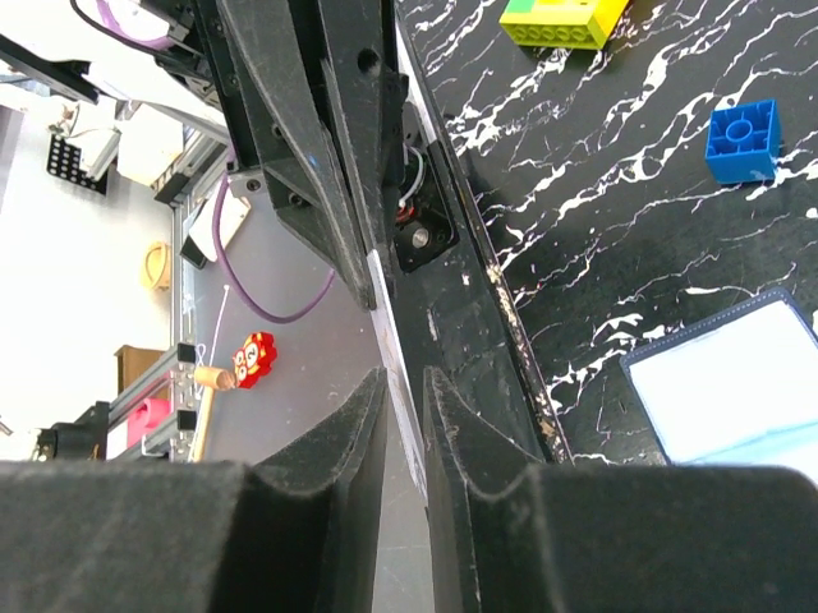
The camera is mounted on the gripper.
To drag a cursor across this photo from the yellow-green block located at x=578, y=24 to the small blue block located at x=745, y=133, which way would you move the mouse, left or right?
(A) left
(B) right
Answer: B
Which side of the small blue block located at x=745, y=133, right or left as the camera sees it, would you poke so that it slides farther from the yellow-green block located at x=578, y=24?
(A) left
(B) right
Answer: A
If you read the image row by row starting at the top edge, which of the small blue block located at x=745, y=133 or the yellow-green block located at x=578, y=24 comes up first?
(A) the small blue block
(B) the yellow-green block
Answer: B
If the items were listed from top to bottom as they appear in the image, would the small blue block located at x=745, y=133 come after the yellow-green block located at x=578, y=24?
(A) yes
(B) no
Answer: A
